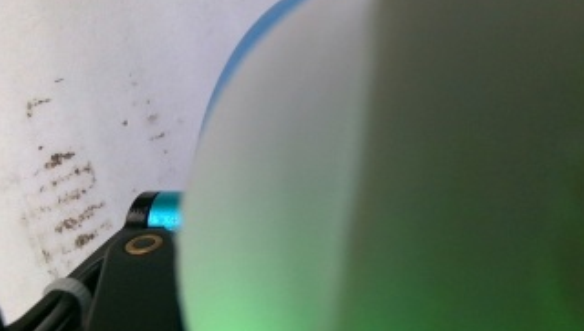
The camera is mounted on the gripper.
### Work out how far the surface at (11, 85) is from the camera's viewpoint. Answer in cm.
23 cm

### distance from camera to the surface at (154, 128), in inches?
9 in

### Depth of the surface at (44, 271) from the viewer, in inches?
8 in

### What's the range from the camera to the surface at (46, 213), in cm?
22 cm

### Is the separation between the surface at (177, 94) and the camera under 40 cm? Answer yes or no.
yes

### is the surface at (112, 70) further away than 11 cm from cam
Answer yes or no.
yes

